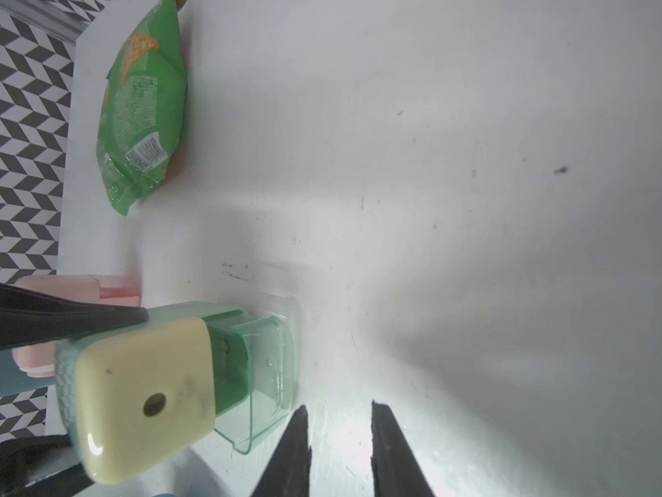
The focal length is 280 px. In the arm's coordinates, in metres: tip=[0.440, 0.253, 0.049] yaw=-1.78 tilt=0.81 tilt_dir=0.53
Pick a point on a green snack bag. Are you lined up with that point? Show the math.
Green snack bag: pixel (142, 108)
Spot straight below the gripper: (377, 387)
Offset right in the picture ≈ -0.166 m
Offset up in the picture ≈ 0.164 m
Picture right, in the arm's axes = (cos(yaw), sin(yaw)) = (cos(-1.78), sin(-1.78)) = (-0.208, -0.978)
Picture up, in the arm's axes = (-sin(yaw), cos(yaw)) = (0.978, -0.208)
Move = offset right × picture right + offset up × picture up = -0.166 × (-0.208, -0.978) + 0.164 × (0.978, -0.208) = (0.195, 0.128) m
New position = tip + move = (0.440, 0.253) + (0.195, 0.128) = (0.635, 0.381) m
Length of the move = √(0.195² + 0.128²) = 0.233 m
Lined up (within 0.02 m)? 0.233 ≥ 0.02, so no
